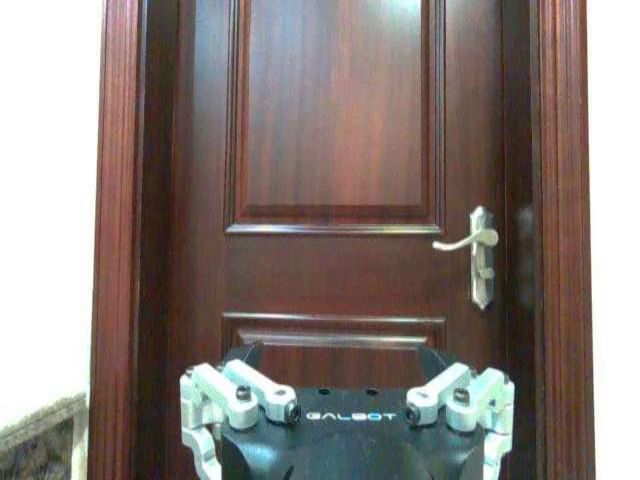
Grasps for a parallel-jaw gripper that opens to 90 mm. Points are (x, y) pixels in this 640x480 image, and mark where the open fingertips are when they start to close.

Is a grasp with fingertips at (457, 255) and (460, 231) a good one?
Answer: Yes

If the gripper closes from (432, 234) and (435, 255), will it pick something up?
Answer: No

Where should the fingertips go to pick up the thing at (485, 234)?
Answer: [[459, 231], [461, 252]]

